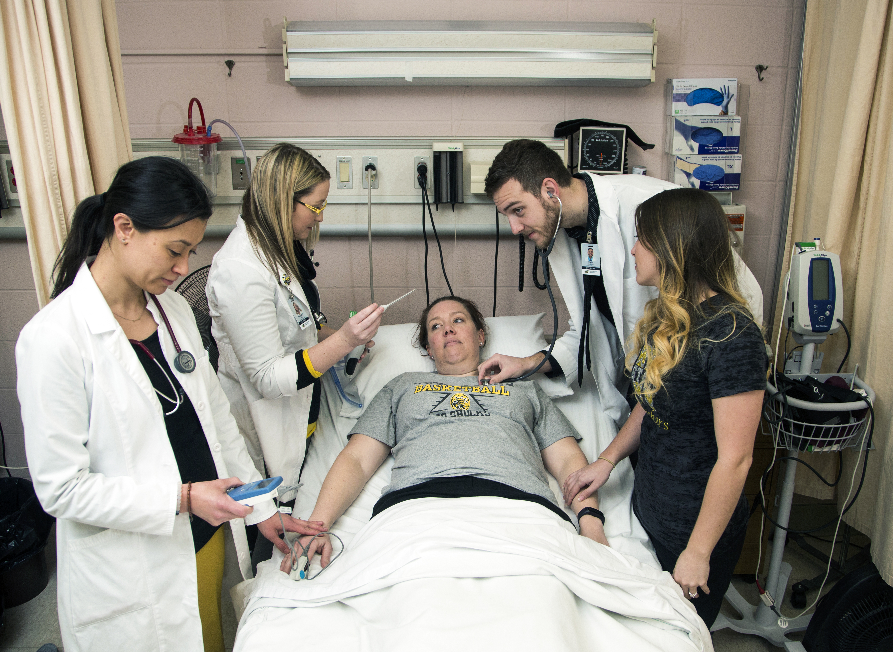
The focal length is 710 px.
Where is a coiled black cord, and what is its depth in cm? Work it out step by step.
Position in the image: (436, 236)
Edges: (426, 175), (450, 295)
Apparent size = √((450 - 426)² + (295 - 175)²) = 122 px
Physical size ≈ 39.1 cm
Distance = focal length · physical size / apparent size = 710 · 39.1 / 122 = 227.5 cm
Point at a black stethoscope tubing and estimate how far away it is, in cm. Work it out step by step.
Position in the image: (551, 298)
Edges: (535, 373), (560, 198)
Apparent size = √((560 - 535)² + (373 - 198)²) = 177 px
Physical size ≈ 46.9 cm
Distance = focal length · physical size / apparent size = 710 · 46.9 / 177 = 188.1 cm
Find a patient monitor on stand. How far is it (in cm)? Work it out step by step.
Position in the image: (813, 300)
Edges: (808, 373), (816, 247)
Apparent size = √((816 - 808)² + (373 - 247)²) = 126 px
Physical size ≈ 31.7 cm
Distance = focal length · physical size / apparent size = 710 · 31.7 / 126 = 178.6 cm
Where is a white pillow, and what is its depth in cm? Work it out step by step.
Position in the image: (413, 359)
Edges: (355, 374), (544, 341)
Apparent size = √((544 - 355)² + (374 - 341)²) = 192 px
Physical size ≈ 57.5 cm
Distance = focal length · physical size / apparent size = 710 · 57.5 / 192 = 212.6 cm
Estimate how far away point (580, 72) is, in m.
2.132
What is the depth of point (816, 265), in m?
1.779
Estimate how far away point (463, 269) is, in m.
2.365
